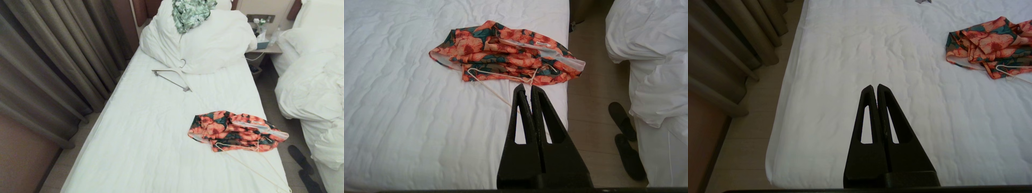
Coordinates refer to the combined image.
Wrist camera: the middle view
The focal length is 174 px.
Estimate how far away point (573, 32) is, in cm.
156.4
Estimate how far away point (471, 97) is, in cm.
59.5
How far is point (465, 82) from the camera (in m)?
0.62
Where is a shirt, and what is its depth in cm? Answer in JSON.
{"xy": [508, 53], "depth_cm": 62.5}
